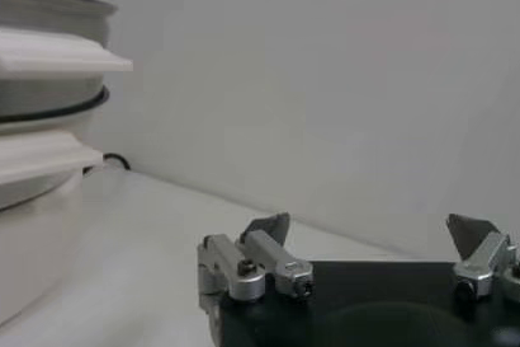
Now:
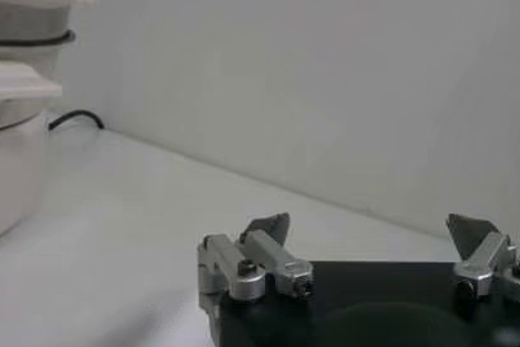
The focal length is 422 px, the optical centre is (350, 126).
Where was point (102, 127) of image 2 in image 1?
[128, 169]
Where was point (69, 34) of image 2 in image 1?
[103, 93]
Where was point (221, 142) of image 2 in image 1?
[245, 181]
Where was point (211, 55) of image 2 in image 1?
[233, 95]
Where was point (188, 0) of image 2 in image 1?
[210, 43]
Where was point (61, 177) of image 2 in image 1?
[93, 226]
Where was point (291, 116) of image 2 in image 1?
[314, 154]
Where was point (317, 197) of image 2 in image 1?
[342, 234]
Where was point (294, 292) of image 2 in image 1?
on the gripper
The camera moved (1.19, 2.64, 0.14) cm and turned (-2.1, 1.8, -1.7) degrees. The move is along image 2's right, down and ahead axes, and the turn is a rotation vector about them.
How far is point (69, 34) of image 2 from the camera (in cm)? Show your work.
In image 1: (103, 93)
Lens distortion: small
With the camera's turn undone = (103, 93) rotated by (2.1, -1.8, 1.7) degrees = (85, 69)
Parallax in y = 69 − 34 = 35 px
Pixels from centre = 69 − 126 = -57 px
Depth = (focal length × move down − pixels from centre × move ahead) / parallax = (422 × 2.64 − (-57) × 0.14) / 35 = (1114.08 − (-7.98)) / 35 = 1122.06 / 35 = 32.1 cm
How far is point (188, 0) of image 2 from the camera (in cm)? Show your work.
In image 1: (210, 43)
Lens distortion: small
With the camera's turn undone = (210, 43) rotated by (2.1, -1.8, 1.7) degrees = (197, 21)
Parallax in y = 21 − 0 = 21 px
Pixels from centre = 21 − 126 = -105 px
Depth = (focal length × move down − pixels from centre × move ahead) / parallax = (422 × 2.64 − (-105) × 0.14) / 21 = (1114.08 − (-14.7)) / 21 = 1128.78 / 21 = 53.8 cm
